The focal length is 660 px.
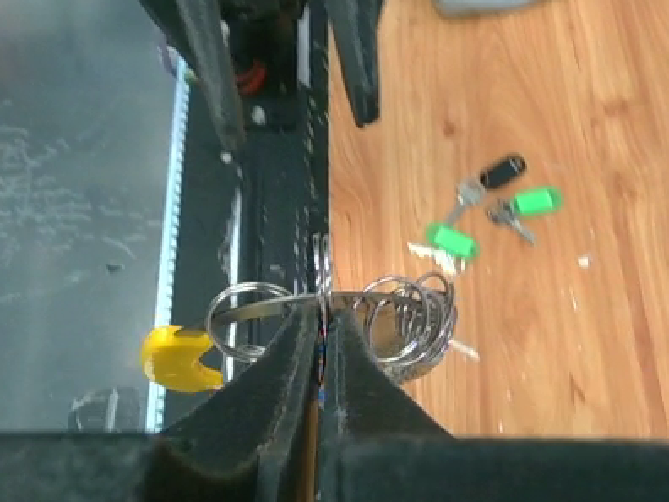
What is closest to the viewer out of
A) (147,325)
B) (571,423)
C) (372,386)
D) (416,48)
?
(372,386)

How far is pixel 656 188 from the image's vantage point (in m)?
0.60

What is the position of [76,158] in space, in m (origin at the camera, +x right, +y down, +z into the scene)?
(-0.241, -0.087, 0.619)

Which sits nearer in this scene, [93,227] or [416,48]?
[93,227]

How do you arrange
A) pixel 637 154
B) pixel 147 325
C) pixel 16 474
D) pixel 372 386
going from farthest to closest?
pixel 637 154
pixel 147 325
pixel 372 386
pixel 16 474

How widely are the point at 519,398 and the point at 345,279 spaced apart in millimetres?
175

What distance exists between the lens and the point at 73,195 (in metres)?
0.60

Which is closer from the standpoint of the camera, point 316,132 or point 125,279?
point 125,279

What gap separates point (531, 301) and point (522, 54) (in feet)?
0.85

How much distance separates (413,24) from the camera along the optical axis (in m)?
0.67

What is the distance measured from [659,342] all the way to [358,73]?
1.633ft

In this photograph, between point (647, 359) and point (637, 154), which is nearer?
point (647, 359)

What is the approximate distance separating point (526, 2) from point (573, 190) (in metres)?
0.21

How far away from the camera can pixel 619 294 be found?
56.4 cm

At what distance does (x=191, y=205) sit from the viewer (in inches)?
23.61

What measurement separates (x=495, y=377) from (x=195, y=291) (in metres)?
0.26

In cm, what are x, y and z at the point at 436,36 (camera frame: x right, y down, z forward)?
(10.5, -21.9, 66.4)

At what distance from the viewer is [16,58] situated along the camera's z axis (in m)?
0.66

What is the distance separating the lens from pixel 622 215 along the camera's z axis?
1.936 feet

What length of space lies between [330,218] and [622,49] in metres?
0.35

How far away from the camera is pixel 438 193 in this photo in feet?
1.97

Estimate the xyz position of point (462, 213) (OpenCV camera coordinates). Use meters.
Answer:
(0.116, -0.034, 0.593)

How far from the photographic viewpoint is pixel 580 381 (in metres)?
0.54
